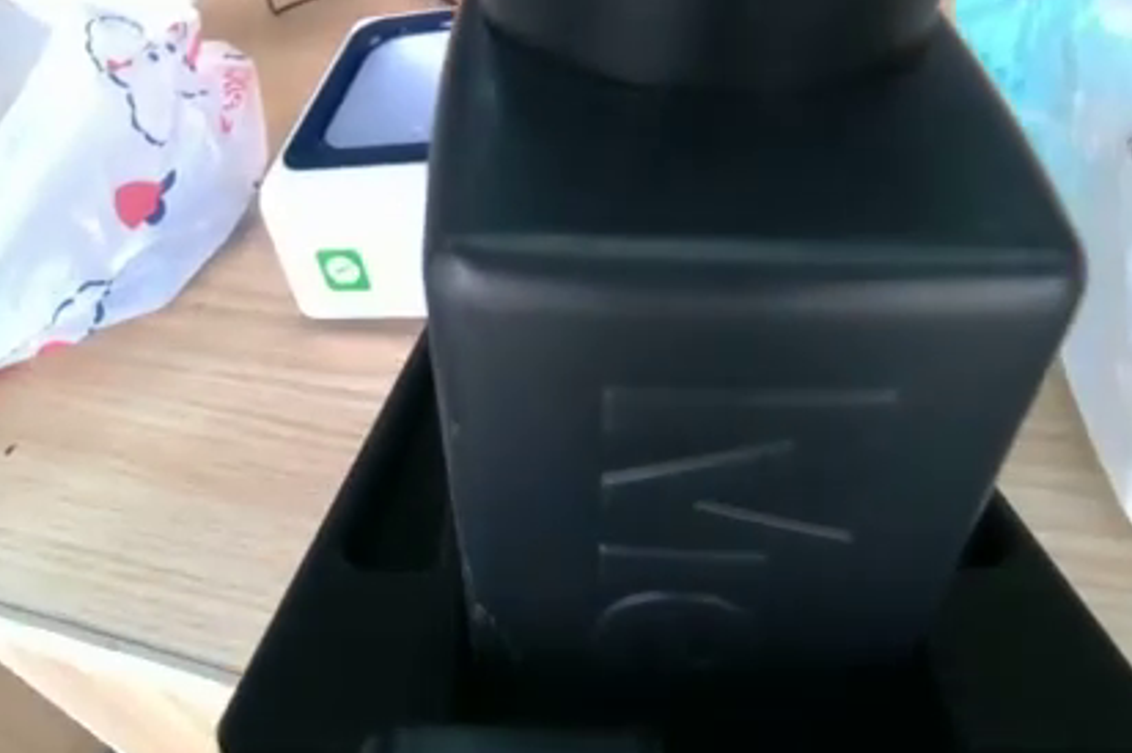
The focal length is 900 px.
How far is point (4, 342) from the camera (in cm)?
32.8
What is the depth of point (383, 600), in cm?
7.7
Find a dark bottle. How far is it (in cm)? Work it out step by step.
Pixel: (756, 262)
Edge pixels: (427, 263), (1081, 263)
Size in pixels = 1081 - 427 = 654 px
True size ≈ 3.7 cm
Distance = focal length × true size / size in pixels = 900 × 3.7 / 654 = 5.1 cm
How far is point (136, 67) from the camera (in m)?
0.358
